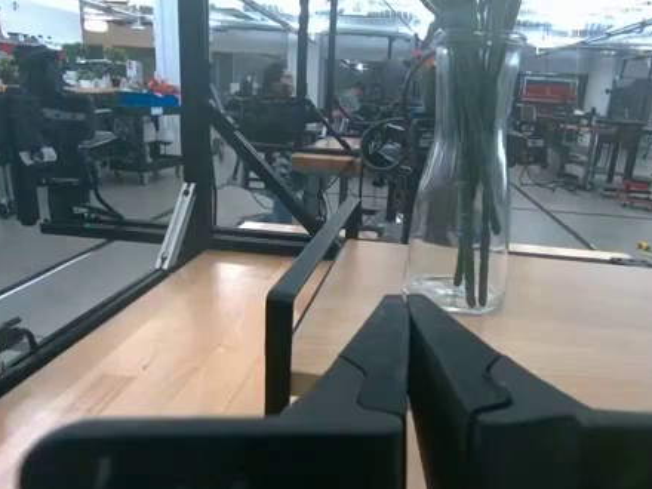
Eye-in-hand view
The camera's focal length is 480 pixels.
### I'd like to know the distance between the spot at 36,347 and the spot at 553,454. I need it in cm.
53.3cm

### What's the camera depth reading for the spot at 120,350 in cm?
48.6cm

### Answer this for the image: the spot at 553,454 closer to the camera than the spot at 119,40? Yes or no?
yes

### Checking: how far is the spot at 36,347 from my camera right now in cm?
47.8cm

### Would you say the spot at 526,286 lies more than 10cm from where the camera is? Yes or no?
yes

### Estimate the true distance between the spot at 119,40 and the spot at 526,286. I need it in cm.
508.4cm

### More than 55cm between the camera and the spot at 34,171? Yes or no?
yes

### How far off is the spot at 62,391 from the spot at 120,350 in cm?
7.4cm

